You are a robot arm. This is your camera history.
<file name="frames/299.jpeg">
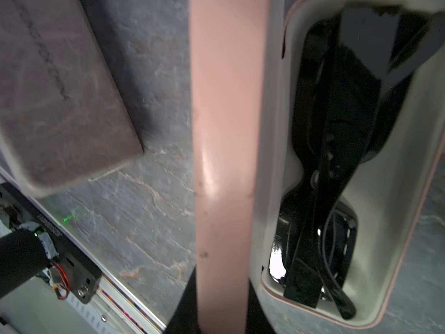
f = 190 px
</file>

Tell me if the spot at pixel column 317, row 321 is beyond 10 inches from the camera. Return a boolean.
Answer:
false
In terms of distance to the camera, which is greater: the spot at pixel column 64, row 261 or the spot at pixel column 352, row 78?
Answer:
the spot at pixel column 64, row 261
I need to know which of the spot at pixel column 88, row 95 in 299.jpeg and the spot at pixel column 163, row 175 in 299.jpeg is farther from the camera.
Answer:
the spot at pixel column 163, row 175 in 299.jpeg
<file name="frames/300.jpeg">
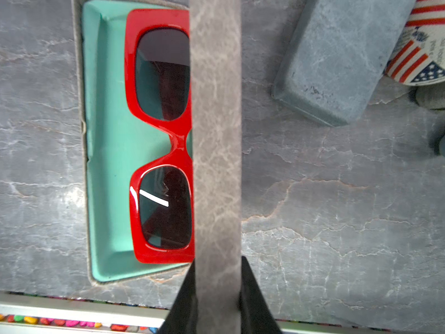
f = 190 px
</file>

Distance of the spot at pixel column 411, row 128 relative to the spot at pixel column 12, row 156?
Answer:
~14.0 inches
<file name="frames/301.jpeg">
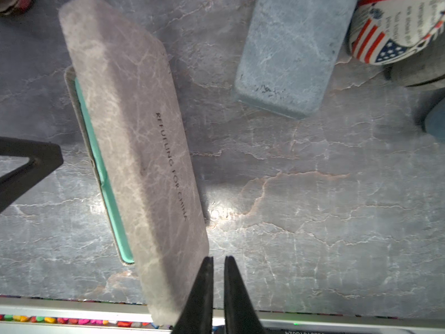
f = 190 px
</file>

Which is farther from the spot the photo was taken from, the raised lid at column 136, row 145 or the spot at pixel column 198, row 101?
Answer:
the spot at pixel column 198, row 101
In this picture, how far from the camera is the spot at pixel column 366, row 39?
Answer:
~5.5 inches
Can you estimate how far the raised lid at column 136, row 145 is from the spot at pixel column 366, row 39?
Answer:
~6.9 inches
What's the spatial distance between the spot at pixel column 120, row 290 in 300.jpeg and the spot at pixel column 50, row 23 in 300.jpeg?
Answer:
~8.4 inches
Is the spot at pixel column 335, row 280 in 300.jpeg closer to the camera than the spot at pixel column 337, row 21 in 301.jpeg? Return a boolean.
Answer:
false
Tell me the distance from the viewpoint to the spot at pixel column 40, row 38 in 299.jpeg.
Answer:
~4.3 inches
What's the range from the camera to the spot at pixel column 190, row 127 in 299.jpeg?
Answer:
~5.7 inches
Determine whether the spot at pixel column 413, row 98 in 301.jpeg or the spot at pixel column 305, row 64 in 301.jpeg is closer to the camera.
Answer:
the spot at pixel column 305, row 64 in 301.jpeg
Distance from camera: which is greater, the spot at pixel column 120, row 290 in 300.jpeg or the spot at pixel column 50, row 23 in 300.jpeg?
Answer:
the spot at pixel column 120, row 290 in 300.jpeg
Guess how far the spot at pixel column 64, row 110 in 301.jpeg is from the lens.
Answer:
~6.3 inches
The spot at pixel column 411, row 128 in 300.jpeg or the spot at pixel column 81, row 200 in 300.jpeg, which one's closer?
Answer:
the spot at pixel column 81, row 200 in 300.jpeg
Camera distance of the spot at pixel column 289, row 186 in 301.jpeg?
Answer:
~7.2 inches
